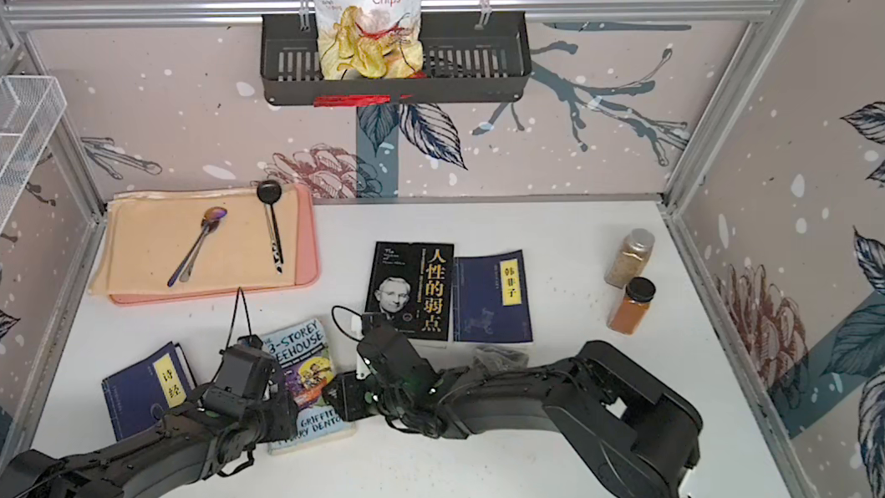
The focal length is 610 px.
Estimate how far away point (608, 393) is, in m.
0.58
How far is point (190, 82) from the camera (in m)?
1.08
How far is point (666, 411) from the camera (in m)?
0.54
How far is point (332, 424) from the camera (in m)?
0.91
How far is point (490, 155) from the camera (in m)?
1.23
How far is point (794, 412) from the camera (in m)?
0.96
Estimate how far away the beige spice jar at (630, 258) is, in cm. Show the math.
Endpoints: (616, 287), (645, 230)
Actual size ≈ 11.4 cm
Size in pixels = √((645 − 616)² + (287 − 230)²) = 64 px
Distance from the camera = focal length × actual size ÷ size in pixels = 610 × 11.4 ÷ 64 = 108.7 cm
